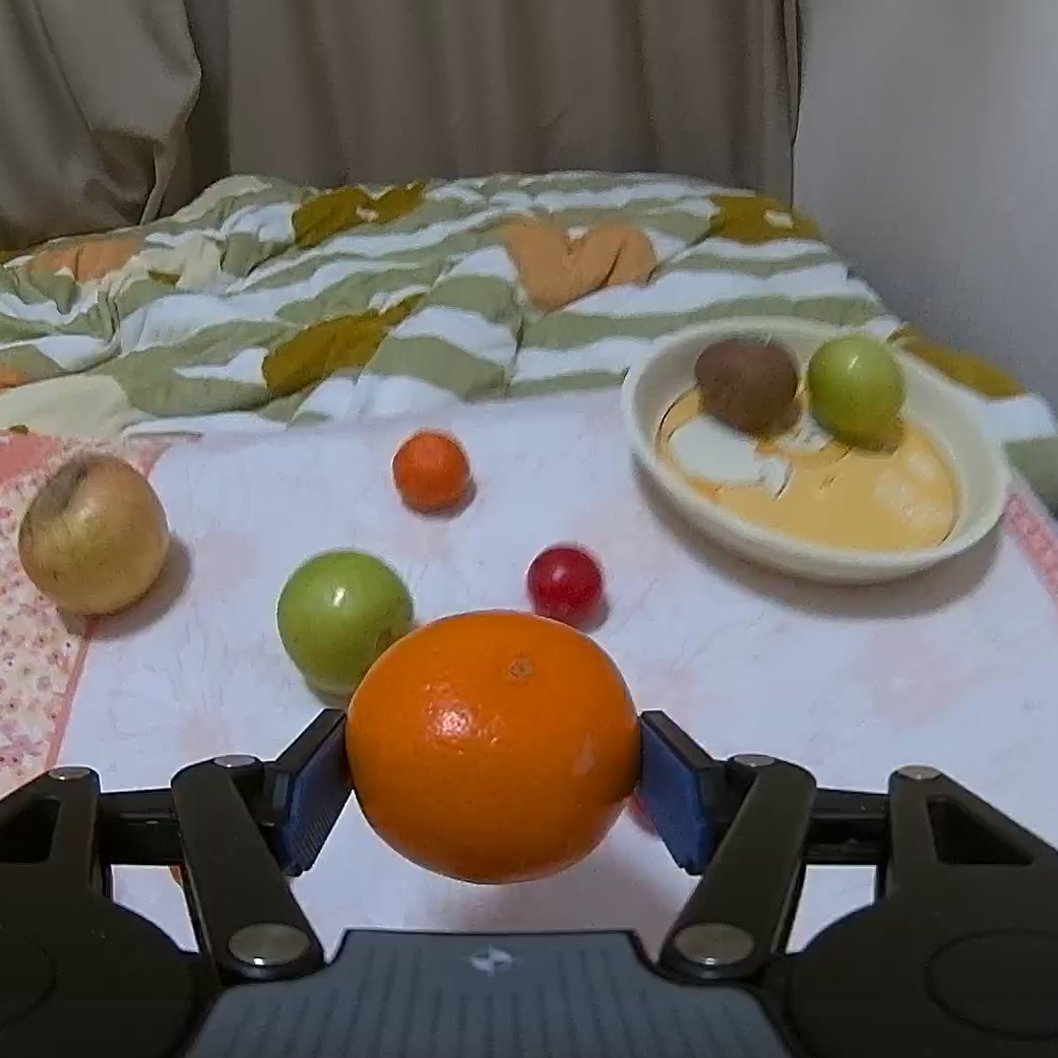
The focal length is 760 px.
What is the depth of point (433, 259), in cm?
98.8
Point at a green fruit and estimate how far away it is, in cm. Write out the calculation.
Location: (345, 605)
Opposite edges: (293, 662), (385, 565)
Size in the image = sqrt((385 - 293)^2 + (662 - 565)^2) = 134 px
Actual size ≈ 4.8 cm
Distance from the camera = focal length * actual size / size in the image = 760 * 4.8 / 134 = 27.2 cm
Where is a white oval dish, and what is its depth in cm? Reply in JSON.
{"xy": [937, 403], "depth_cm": 36.5}
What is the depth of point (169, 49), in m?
1.01
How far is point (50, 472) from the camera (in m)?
0.41
